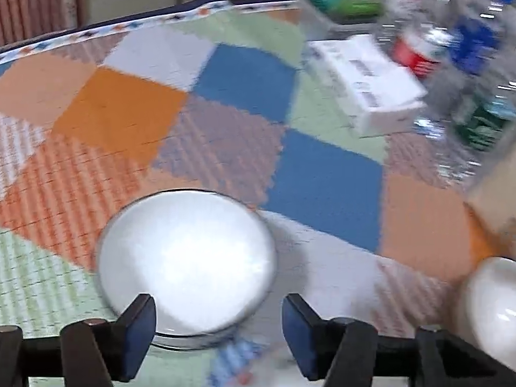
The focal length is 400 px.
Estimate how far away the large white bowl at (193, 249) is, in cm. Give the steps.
Actual size ~ 12.0 cm
Edge pixels: (96, 263), (275, 263)
Size in pixels = 275 - 96 = 179 px
Depth = focal length * actual size / size in pixels = 400 * 12.0 / 179 = 26.8 cm
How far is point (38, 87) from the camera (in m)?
0.439
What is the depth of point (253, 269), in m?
0.263
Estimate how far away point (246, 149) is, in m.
0.425
